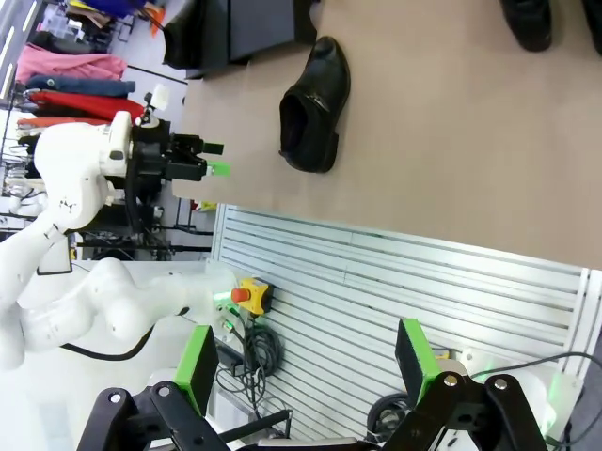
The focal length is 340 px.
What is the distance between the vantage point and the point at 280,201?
0.693 m

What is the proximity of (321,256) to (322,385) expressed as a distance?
317 millimetres

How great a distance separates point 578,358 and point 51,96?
225.1 cm

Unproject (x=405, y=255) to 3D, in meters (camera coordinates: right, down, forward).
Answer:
(0.203, 0.046, 0.651)

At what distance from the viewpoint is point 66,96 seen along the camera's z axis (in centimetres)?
143.4

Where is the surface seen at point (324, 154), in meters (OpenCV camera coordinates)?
(0.038, -0.130, 0.566)

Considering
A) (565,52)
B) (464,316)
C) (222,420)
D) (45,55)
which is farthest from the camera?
(45,55)

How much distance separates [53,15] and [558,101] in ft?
26.718

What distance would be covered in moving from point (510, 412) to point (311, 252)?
72.3 centimetres

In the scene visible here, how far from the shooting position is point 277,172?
2.313ft

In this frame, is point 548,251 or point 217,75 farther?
point 217,75

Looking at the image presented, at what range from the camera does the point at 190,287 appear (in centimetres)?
87.6

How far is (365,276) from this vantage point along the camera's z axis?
71.3 cm

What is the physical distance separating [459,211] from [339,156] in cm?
24.1

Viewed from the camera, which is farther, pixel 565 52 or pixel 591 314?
pixel 591 314

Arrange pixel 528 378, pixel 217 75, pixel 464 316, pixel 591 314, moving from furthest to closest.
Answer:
pixel 217 75 → pixel 464 316 → pixel 528 378 → pixel 591 314

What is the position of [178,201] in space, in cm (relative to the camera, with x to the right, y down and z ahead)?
(-105.9, -25.7, 279.3)

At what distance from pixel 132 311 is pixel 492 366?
74.6cm

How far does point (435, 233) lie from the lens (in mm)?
478

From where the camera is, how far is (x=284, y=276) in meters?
0.870

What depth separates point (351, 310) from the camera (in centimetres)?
73.2

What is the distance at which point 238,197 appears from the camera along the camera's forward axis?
0.788 m

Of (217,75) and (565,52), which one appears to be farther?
(217,75)
